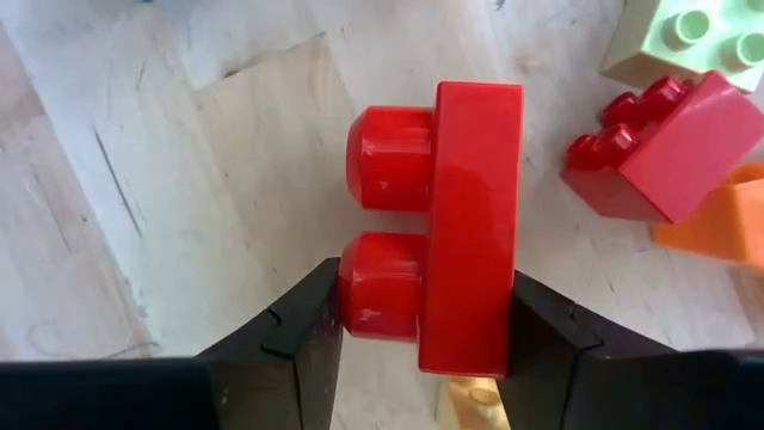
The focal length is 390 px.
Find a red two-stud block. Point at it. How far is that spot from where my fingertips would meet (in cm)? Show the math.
Where the fingertips would meet: pixel (418, 278), depth ≈ 10.9 cm
Red two-stud block: pixel (460, 227), depth ≈ 8.1 cm
Forward = object depth - fingertip depth = 8.1 - 10.9 = -2.8 cm
Right of the fingertips ≈ 0.6 cm
Down from the fingertips ≈ -1.5 cm
Straight-line distance = sqrt(forward^2 + right^2 + down^2) = sqrt((-2.8)^2 + 0.6^2 + (-1.5)^2) = 3.2 cm
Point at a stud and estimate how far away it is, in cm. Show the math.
Location: (357, 298)
Opposite edges: (377, 338), (383, 232)
Span in the image = sqrt((383 - 377)^2 + (338 - 232)^2) = 106 px
Real span ≈ 2.5 cm
Distance = focal length * real span / span in the image = 390 * 2.5 / 106 = 9.2 cm
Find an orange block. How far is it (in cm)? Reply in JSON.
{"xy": [728, 227], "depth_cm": 9.1}
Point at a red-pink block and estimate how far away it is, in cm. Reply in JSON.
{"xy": [675, 142], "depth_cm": 8.7}
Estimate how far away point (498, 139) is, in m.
0.082
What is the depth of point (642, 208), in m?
0.094
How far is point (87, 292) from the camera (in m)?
0.124
